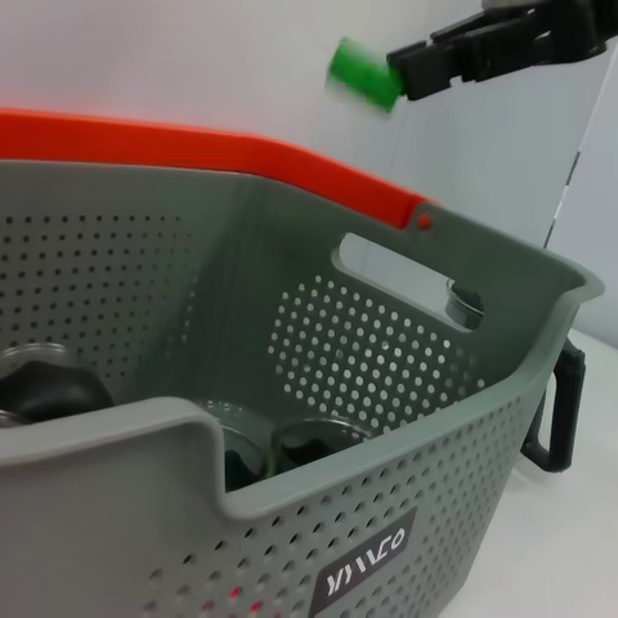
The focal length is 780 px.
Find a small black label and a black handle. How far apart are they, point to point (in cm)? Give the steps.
Small black label: pixel (343, 576), depth ≈ 27.5 cm
Black handle: pixel (556, 457), depth ≈ 56.4 cm
Difference across the image ≈ 13.3 cm
Depth difference = 56.4 − 27.5 = 28.9 cm
Total distance = √(difference across the image² + depth difference²) = √(13.3² + 28.9²) = 31.8 cm
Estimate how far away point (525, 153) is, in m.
0.86
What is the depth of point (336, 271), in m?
0.50
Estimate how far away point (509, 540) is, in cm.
50.7
